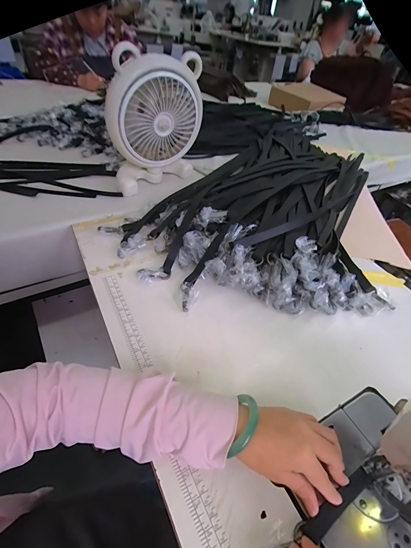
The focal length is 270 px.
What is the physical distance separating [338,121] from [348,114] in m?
0.064

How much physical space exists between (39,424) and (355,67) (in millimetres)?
2237

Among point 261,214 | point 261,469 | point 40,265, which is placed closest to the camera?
point 261,469

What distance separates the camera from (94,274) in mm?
467

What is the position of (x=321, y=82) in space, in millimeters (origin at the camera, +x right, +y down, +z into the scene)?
(724, -1193, 1676)

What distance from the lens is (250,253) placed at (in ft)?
1.445

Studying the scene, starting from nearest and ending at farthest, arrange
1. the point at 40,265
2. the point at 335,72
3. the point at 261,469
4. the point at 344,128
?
the point at 261,469
the point at 40,265
the point at 344,128
the point at 335,72

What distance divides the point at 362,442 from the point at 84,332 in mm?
603

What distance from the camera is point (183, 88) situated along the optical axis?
0.592m

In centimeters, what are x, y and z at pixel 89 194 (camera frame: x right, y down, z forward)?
(-27.4, -18.7, 63.7)

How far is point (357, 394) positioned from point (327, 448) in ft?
0.405

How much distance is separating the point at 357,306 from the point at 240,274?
21.5 centimetres

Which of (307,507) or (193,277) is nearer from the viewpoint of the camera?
(307,507)

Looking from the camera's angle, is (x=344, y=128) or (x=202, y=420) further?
(x=344, y=128)

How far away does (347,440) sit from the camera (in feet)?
1.055

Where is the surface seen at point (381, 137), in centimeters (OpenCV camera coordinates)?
(92.4, -71.5, 141.2)

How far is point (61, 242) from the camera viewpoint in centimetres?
55.6

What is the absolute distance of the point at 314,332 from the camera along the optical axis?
42.6 centimetres

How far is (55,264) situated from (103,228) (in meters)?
0.158

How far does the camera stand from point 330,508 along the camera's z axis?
0.891ft

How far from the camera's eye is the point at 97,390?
285 millimetres

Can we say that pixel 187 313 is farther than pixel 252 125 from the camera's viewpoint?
No

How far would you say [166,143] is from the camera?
26.62 inches
